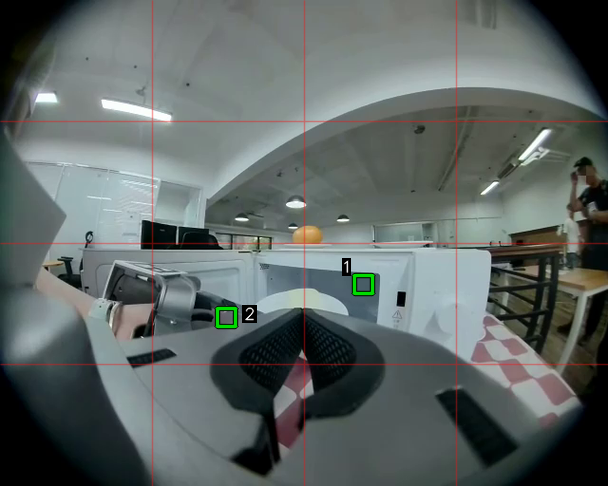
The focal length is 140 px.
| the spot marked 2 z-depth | 13 cm. |
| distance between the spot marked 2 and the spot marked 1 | 43 cm. |
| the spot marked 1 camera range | 45 cm. |
